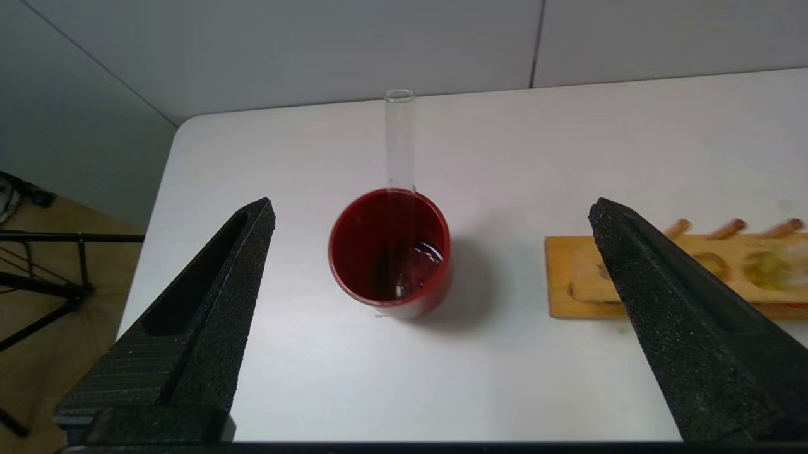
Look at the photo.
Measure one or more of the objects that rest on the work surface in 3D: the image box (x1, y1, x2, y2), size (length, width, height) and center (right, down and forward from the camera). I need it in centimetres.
red cup: [328, 189, 453, 318]; [8.6, 8.1, 8.8]; [-0.3, 3.0, 31.3] cm

